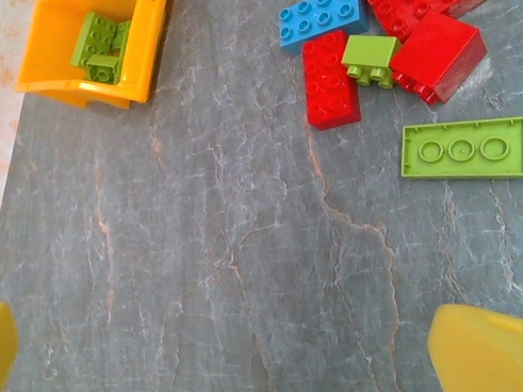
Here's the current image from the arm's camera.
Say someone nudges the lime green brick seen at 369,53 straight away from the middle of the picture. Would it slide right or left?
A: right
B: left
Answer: A
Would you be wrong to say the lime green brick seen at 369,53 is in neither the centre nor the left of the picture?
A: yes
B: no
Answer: B
